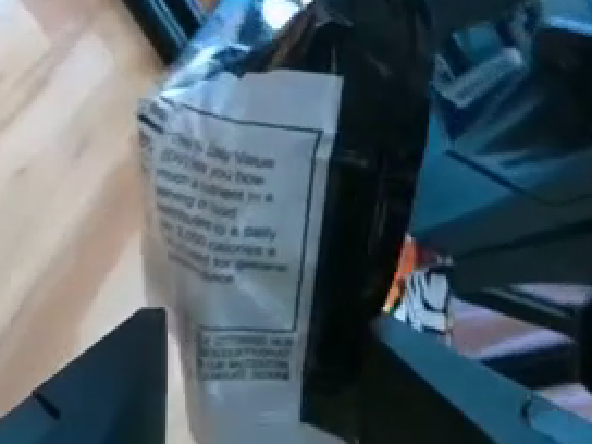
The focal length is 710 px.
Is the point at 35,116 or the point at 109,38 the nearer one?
the point at 35,116

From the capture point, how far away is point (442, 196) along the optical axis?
165 mm

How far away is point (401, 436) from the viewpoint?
87 mm

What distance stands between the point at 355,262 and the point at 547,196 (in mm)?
72

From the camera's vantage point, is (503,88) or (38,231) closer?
(503,88)

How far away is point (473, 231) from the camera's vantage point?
16.0 centimetres

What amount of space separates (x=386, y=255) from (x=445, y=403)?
0.106ft

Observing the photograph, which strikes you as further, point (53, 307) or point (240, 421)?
point (53, 307)

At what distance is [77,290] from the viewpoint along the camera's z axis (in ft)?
1.349

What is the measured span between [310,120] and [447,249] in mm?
70

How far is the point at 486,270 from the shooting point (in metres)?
0.167

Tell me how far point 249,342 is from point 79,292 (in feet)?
1.077

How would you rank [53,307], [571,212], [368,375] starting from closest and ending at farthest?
[368,375]
[571,212]
[53,307]

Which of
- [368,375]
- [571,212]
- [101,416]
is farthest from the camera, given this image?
[571,212]

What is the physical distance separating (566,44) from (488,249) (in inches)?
2.19

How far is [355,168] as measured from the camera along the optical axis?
4.00 inches

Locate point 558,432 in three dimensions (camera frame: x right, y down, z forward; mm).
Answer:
(24, 20, 70)

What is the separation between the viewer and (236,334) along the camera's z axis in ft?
0.357

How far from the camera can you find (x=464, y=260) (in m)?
0.163

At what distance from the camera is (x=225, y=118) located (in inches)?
4.01

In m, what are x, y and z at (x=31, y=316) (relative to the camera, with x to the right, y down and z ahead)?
(-0.146, 0.052, 0.373)

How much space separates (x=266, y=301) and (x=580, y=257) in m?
0.093

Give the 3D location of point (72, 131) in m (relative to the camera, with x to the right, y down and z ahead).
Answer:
(-0.149, -0.060, 0.452)
